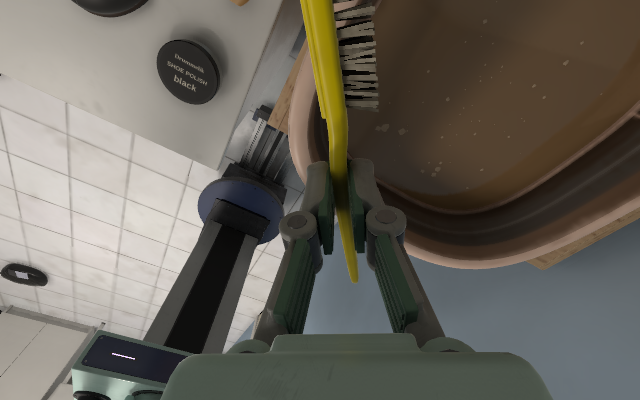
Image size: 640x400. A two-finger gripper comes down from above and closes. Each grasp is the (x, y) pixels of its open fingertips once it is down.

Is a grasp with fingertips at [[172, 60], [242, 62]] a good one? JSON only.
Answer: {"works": false, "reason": "finger_hits_object"}

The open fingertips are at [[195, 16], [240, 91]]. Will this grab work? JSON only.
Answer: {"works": false, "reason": "slips"}

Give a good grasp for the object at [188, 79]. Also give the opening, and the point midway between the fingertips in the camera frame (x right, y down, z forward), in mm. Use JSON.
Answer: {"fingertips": [[168, 33], [215, 103]], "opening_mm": 90, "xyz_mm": [-163, -166, 344]}

